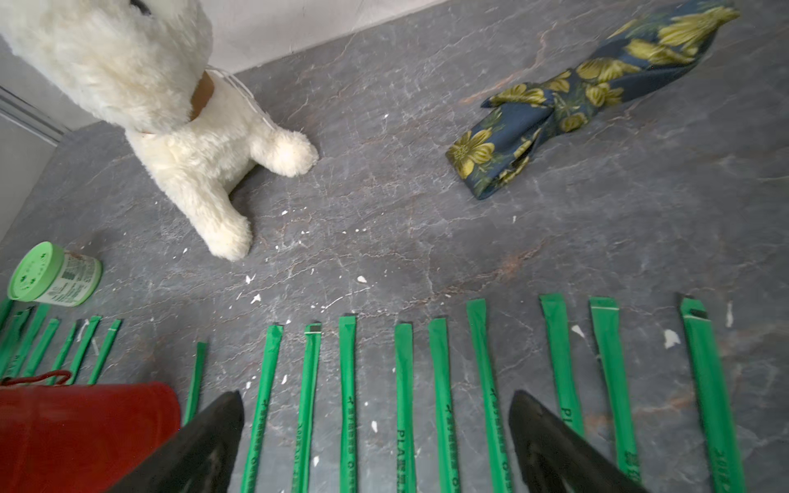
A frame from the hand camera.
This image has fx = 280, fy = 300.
left/right + up/down from the gripper's centerline to the dark floral cloth at (653, 50)
Report lengths in cm.
19.0 right and 11.6 up
Relative to the hand, does the green-lidded jar at (56, 276) fall on the left or right?
left
how much further does the gripper need to advance to be level with the dark floral cloth at (653, 50)
Report lengths in cm.
16.9
